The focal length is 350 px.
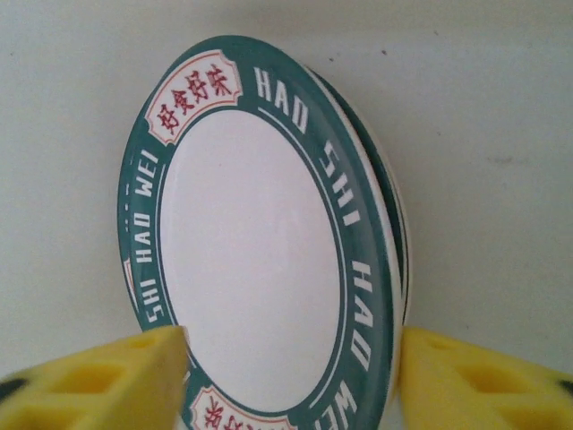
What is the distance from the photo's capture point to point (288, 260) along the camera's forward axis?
13.0cm

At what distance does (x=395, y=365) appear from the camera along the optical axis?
0.086 m

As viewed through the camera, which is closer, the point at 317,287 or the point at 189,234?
the point at 317,287

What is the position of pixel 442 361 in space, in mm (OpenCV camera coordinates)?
(31, 31, 72)

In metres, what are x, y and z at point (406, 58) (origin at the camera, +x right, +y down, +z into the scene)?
(0.041, -0.053, 0.121)

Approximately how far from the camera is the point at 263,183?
13.4 cm

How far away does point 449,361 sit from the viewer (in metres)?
0.071

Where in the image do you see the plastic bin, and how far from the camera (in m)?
(483, 125), 0.110 m

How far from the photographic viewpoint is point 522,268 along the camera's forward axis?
0.107 metres

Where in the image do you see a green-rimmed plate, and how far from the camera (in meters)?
(260,260), 0.140 meters

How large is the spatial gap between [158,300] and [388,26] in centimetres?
16.0

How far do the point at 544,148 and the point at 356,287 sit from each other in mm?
70

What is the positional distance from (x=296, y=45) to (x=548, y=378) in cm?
13.2

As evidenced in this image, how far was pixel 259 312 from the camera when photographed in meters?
0.142

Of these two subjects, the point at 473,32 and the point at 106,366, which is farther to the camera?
the point at 473,32

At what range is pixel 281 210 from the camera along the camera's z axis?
0.427 ft

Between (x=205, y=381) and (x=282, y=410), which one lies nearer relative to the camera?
(x=282, y=410)

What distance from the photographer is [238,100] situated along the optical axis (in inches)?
4.79

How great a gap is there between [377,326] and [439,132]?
7.0cm
